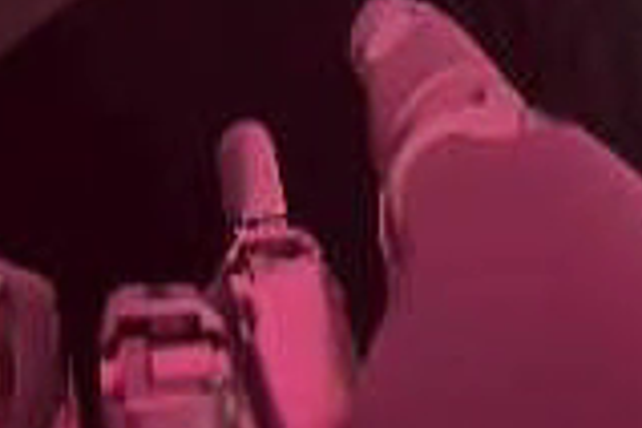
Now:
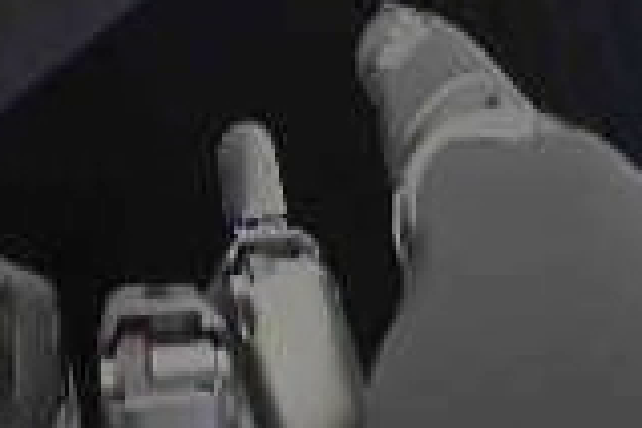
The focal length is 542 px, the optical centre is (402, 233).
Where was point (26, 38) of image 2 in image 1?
out of view
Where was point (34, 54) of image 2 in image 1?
[2, 18]
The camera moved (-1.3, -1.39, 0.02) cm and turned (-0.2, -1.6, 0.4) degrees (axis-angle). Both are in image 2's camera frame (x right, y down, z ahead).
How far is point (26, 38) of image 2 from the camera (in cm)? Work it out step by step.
In image 1: out of view, so can't triangulate
Depth by eye: about 19.3 cm
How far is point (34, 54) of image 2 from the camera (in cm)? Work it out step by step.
In image 1: (2, 18)
Lens distortion: too large to triangulate
Depth by eye: about 20.7 cm
